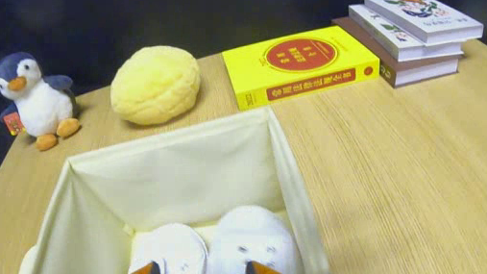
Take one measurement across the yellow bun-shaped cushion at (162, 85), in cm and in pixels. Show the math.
True size ≈ 15.1 cm
Edges: (111, 85), (199, 85)
Size in the image = 199 - 111 = 88 px
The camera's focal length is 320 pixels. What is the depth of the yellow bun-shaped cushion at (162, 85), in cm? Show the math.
Depth = focal length · true size / size in the image = 320 · 15.1 / 88 = 54.9 cm
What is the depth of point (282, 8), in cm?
70.2
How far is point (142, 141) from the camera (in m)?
0.274
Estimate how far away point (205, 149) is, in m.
0.266
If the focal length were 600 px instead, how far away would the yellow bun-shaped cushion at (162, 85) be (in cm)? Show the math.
Depth = focal length · true size / size in the image = 600 · 15.1 / 88 = 103.0 cm
